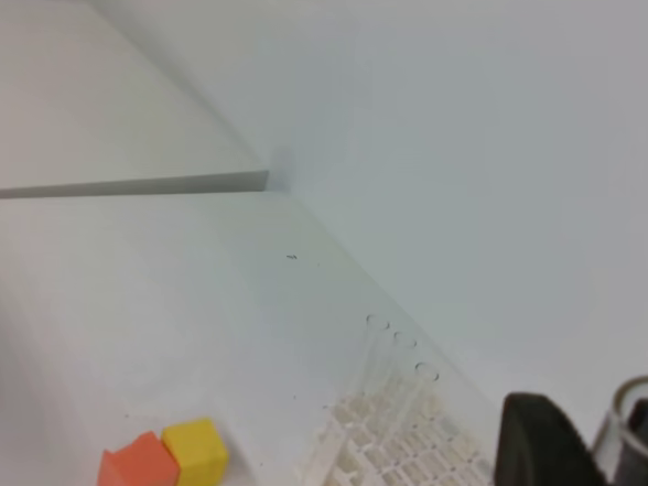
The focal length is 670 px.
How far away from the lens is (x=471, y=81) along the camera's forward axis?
2.089ft

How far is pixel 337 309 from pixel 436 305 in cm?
10.5

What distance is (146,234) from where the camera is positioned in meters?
0.679

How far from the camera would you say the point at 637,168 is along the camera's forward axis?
0.525 m

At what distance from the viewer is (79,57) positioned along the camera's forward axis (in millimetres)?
966

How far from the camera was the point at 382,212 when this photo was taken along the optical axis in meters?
0.744

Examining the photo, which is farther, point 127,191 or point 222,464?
point 127,191

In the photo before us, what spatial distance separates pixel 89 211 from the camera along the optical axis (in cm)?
68.1

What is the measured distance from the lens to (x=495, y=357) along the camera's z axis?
647 millimetres

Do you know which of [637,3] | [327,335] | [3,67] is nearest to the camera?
[637,3]

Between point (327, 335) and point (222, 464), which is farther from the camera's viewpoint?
point (327, 335)

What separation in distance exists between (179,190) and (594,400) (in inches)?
19.69

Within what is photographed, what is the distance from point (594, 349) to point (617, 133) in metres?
0.178

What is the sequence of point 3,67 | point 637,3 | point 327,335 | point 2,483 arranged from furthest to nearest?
point 3,67 → point 327,335 → point 637,3 → point 2,483

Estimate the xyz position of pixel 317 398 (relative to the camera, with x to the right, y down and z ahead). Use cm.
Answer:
(-0.5, 13.2, 56.5)

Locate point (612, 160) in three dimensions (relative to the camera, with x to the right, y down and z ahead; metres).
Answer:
(0.228, -0.065, 0.542)

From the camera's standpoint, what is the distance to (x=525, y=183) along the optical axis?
1.986 feet

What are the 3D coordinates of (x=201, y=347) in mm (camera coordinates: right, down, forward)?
(-105, 90, 570)

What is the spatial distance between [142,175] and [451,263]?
1.180 feet

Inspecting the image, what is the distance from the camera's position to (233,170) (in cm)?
85.5

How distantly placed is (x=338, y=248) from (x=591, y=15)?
1.182 ft

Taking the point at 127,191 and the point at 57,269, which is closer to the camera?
the point at 57,269

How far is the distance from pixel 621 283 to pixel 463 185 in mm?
176
